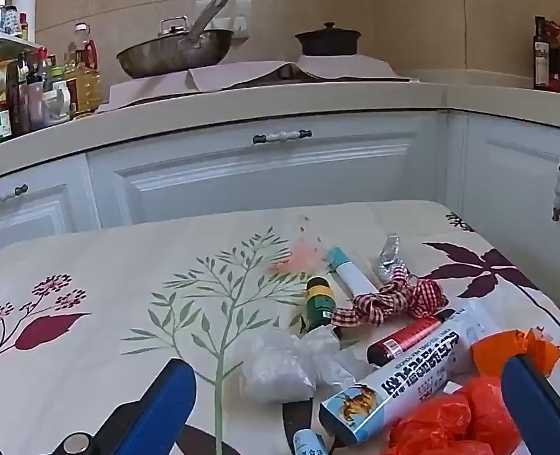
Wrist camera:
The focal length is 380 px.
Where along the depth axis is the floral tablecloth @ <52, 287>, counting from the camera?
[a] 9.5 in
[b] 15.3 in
b

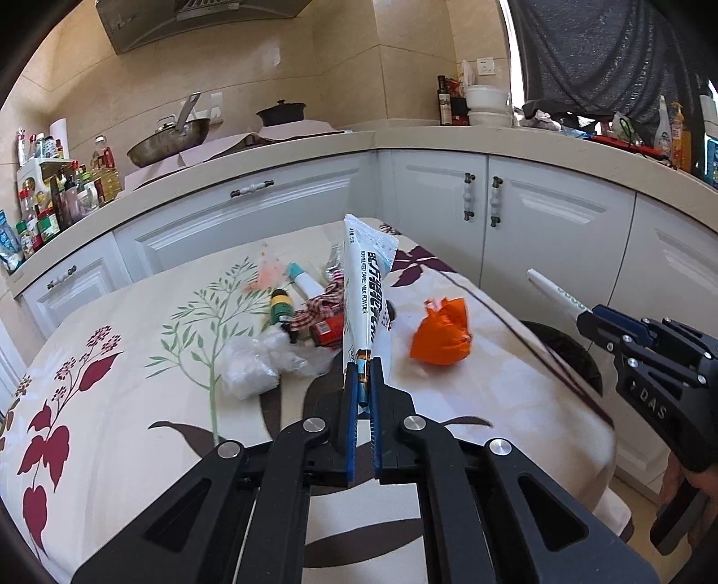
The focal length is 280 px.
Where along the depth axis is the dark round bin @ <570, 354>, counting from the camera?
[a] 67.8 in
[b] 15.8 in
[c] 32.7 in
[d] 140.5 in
b

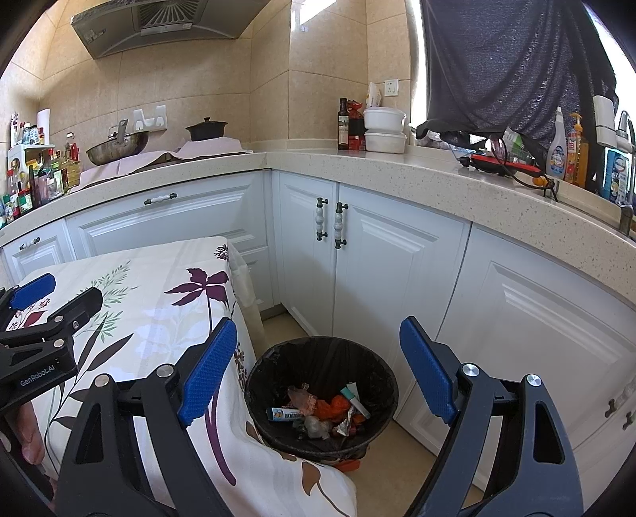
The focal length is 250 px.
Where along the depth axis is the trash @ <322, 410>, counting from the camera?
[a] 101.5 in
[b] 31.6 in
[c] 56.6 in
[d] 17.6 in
d

